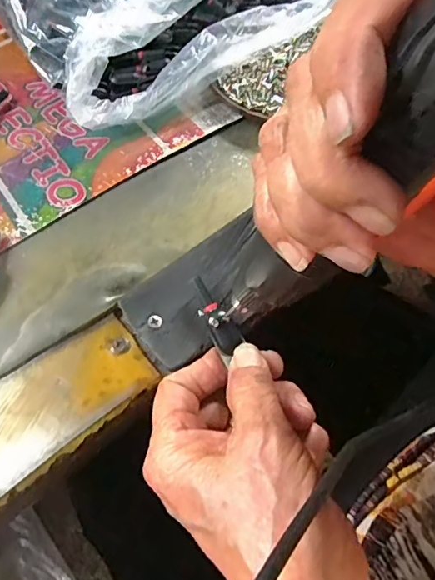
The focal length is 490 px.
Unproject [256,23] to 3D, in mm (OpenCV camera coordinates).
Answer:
(29, -200, 349)

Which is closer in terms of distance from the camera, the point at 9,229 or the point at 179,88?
the point at 9,229

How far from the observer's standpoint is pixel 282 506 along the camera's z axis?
7.31 inches

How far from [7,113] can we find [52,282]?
0.14 m

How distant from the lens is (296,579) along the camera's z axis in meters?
0.18

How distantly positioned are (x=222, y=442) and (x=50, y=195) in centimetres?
18.1

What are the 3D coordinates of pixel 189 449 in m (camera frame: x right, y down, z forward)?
(-0.013, 0.064, 0.211)

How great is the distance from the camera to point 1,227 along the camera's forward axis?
0.932 feet

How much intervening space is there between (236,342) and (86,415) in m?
0.08

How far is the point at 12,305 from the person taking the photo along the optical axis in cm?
26.3

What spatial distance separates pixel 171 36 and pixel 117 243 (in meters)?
0.18

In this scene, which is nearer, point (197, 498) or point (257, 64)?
point (197, 498)

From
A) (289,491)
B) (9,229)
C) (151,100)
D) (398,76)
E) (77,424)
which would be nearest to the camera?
(398,76)

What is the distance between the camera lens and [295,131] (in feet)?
0.43

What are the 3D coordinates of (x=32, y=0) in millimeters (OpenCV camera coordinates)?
(-136, -214, 323)

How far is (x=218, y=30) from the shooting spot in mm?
324

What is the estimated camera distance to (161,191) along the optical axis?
0.997 ft

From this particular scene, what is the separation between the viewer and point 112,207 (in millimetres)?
295

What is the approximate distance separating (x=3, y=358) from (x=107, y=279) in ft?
0.22

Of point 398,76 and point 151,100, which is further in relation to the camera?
point 151,100

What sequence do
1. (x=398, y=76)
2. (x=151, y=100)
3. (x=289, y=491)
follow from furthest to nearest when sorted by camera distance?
(x=151, y=100) → (x=289, y=491) → (x=398, y=76)

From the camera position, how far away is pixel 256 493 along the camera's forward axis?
190 millimetres

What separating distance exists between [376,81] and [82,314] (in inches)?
7.79
